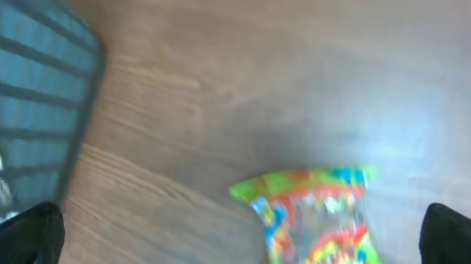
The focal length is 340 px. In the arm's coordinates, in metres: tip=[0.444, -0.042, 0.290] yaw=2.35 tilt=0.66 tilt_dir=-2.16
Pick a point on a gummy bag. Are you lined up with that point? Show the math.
Gummy bag: pixel (323, 257)
Where the gripper would land if lowered vertically: (273, 182)
Gap right in the image ≈ 0.046 m
Gap up in the image ≈ -0.072 m
Image right, in the arm's axes = (cos(yaw), sin(yaw)) = (cos(2.35), sin(2.35)) = (-0.703, 0.711)
Image up, in the arm's axes = (-sin(yaw), cos(yaw)) = (-0.711, -0.703)
Move = gap right · image right + gap up · image up = 0.046 · (-0.703, 0.711) + (-0.072) · (-0.711, -0.703) = (0.019, 0.083) m
New position = tip + move = (0.444, -0.042) + (0.019, 0.083) = (0.463, 0.041) m
Length of the move = √(0.019² + 0.083²) = 0.085 m
Lined up (within 0.02 m)? 0.085 ≥ 0.02, so no
